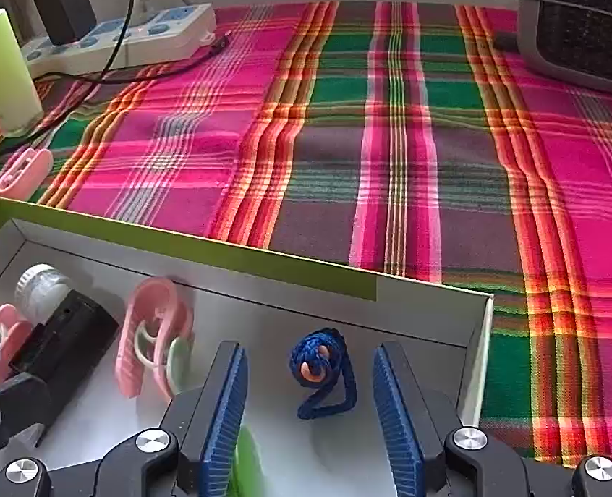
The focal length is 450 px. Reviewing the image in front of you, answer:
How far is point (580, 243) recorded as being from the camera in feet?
0.585

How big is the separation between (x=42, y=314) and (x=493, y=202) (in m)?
0.213

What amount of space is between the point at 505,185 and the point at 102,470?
0.208 m

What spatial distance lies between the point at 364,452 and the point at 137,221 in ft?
0.522

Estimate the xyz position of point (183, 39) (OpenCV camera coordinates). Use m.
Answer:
(-0.103, -0.176, 0.335)

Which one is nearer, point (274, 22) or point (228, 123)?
point (228, 123)

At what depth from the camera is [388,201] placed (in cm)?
20.9

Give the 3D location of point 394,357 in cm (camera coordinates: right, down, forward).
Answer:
(2.3, 2.8, 11.1)

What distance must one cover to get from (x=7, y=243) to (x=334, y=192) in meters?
0.183

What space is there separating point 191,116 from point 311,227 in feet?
0.433

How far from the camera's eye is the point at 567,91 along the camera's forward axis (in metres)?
0.262

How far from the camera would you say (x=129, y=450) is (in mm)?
75

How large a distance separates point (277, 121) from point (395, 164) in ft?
0.269

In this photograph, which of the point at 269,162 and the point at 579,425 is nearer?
the point at 579,425

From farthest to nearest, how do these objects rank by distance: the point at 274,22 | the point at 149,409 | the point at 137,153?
the point at 274,22
the point at 137,153
the point at 149,409

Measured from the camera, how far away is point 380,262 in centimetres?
18.7

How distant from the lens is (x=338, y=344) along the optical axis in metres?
0.139

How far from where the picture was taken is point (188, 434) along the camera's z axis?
82 mm

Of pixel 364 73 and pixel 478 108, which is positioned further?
pixel 364 73

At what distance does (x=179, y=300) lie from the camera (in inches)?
6.49

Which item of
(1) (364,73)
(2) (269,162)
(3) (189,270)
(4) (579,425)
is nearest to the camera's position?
(4) (579,425)

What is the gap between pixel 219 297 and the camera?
0.592 feet

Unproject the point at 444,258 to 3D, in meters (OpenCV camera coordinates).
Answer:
(0.059, 0.004, 0.184)
